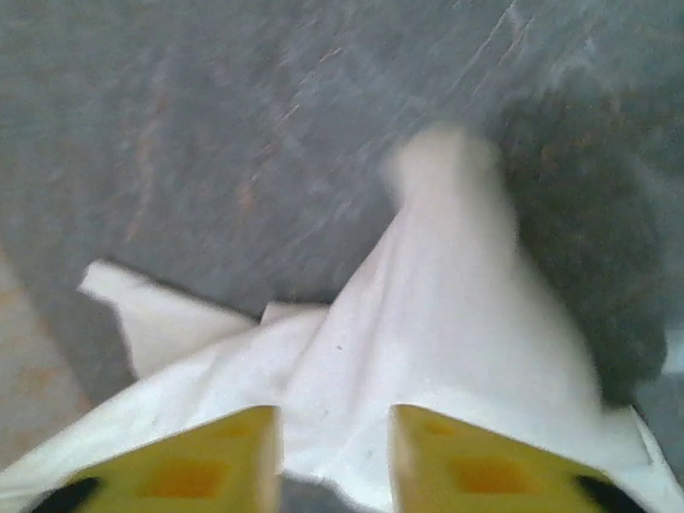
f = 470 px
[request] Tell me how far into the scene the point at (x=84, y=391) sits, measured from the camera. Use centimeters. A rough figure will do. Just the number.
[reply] 69
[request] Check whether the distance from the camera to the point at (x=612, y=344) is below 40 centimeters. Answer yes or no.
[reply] Yes.
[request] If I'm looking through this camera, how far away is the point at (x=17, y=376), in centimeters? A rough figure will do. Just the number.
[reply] 71
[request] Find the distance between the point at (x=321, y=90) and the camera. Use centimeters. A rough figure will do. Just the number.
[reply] 25
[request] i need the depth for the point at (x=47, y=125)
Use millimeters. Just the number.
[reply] 444
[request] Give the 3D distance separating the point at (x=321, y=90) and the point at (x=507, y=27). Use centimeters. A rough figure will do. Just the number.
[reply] 10
